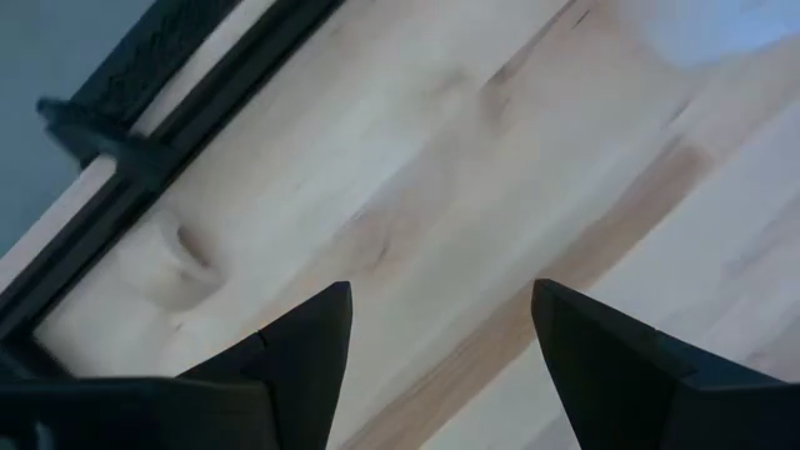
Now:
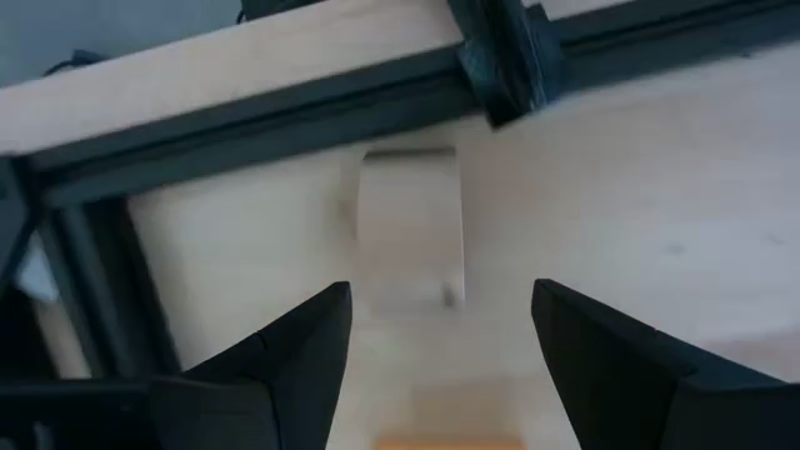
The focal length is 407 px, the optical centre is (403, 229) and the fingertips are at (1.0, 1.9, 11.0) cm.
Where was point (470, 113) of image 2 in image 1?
[157, 196]
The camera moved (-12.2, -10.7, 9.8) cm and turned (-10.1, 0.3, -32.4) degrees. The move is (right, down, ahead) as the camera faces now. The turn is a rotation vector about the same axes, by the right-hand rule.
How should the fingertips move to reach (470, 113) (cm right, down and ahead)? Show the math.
In image 1: (157, 196)
Lens distortion: small
Corrected for the turn = (157, 196) rotated by (10.1, -0.3, 32.4) degrees = (219, -12)
Parallax in x = 219 − 470 = -251 px
Pixels from centre = 219 − 403 = -184 px
Depth = (focal length × move right − pixels from centre × move ahead) / parallax = (407 × (-12.2) − (-184) × 9.8) / (-251) = (-4965.4 − (-1803.2)) / (-251) = -3162.2 / (-251) = 12.6 cm
Right of the camera = (x − centre x) × depth / focal length = (470 − 403) × 12.6 / 407 = 2.1 cm
Down from the camera = (y − centre y) × depth / focal length = (113 − 229) × 12.6 / 407 = -3.6 cm
Offset = (right, down, depth) − fingertips = (2.1, -3.6, 12.6) − (1.0, 1.9, 11.0) = (1.1, -5.5, 1.6) cm
Is that point where the fingertips would close? no
